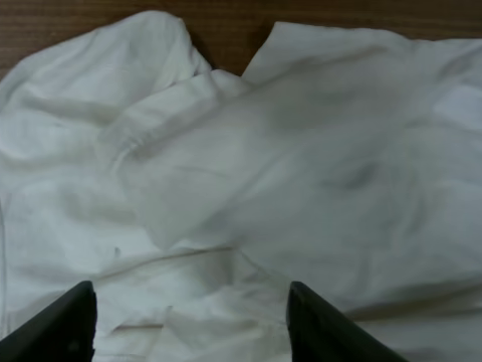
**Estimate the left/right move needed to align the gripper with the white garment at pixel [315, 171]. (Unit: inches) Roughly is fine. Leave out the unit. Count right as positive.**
+3

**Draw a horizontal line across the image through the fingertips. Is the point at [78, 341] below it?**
yes

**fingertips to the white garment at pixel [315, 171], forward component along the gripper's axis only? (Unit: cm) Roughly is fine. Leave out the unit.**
13

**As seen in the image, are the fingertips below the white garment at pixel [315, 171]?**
yes

